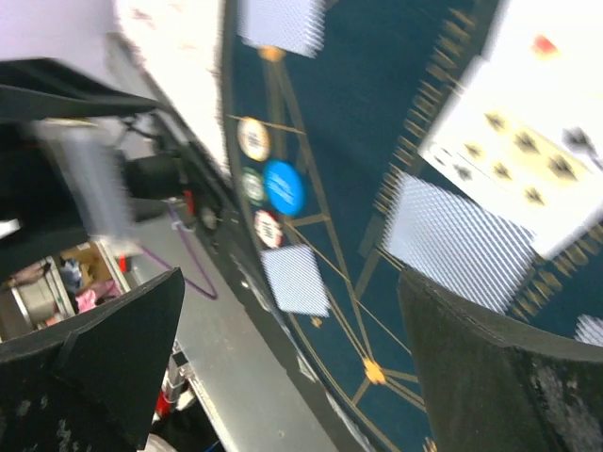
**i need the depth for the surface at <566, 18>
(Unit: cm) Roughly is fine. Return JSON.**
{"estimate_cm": 16}

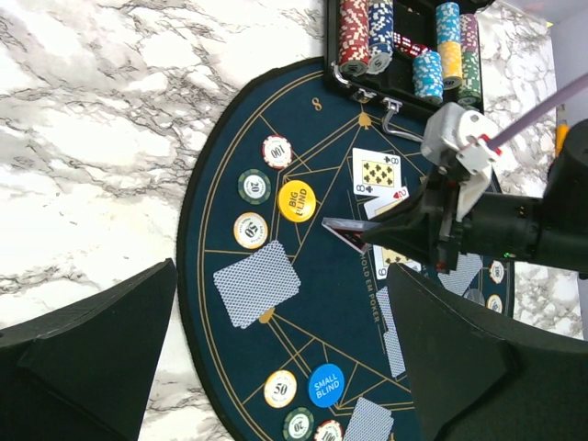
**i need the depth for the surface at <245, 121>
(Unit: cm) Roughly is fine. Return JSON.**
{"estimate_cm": 41}

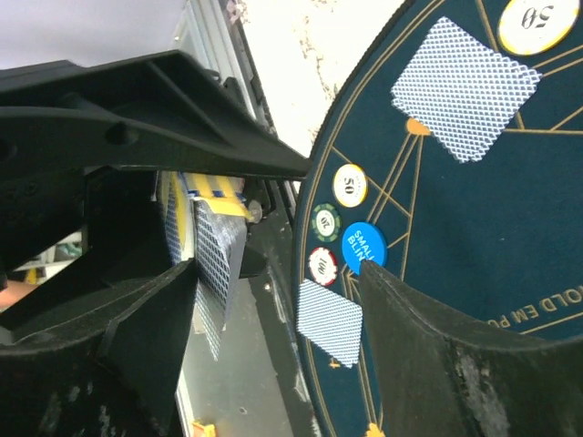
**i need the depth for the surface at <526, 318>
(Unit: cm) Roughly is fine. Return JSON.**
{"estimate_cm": 23}

